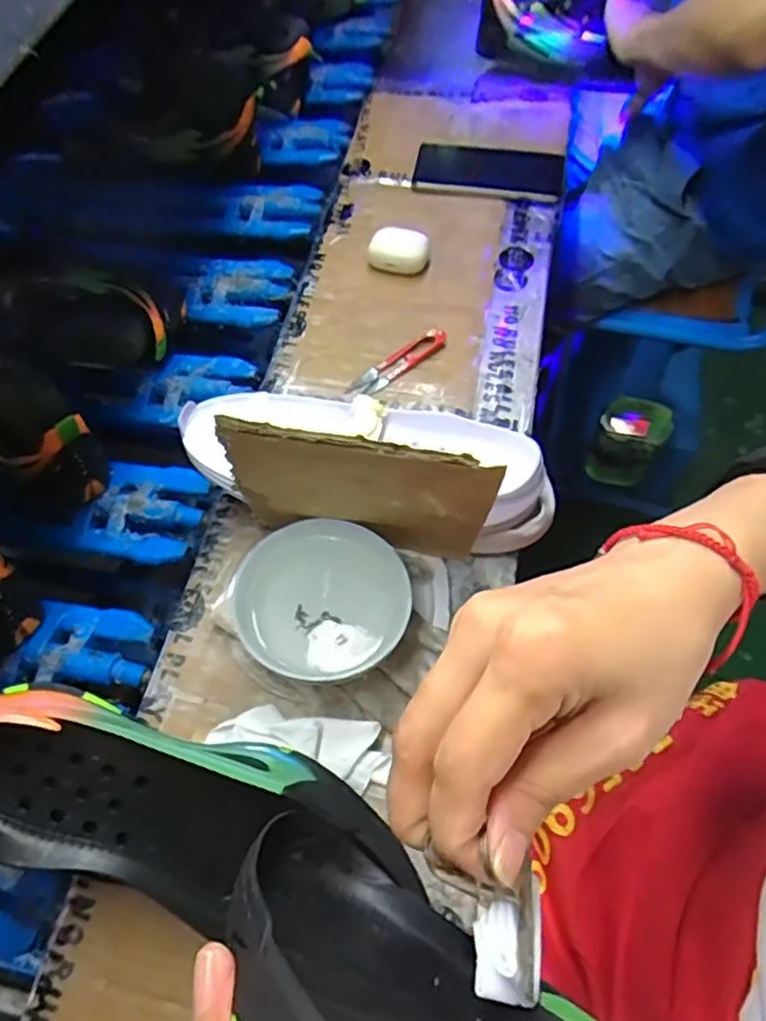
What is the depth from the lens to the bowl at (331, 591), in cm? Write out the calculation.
Edge pixels: (229, 601), (412, 601)
Actual span parallel to the image plane ≈ 12.3 cm
Apparent span = 412 - 229 = 183 px
Focal length ≈ 650 px
Distance = focal length · actual span / apparent span = 650 · 12.3 / 183 = 43.7 cm
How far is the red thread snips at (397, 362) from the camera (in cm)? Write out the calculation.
Edge pixels: (352, 395), (445, 331)
Actual span parallel to the image plane ≈ 10.0 cm
Apparent span = √((445 - 352)² + (395 - 331)²) = 113 px
Distance = focal length · actual span / apparent span = 650 · 10.0 / 113 = 57.5 cm
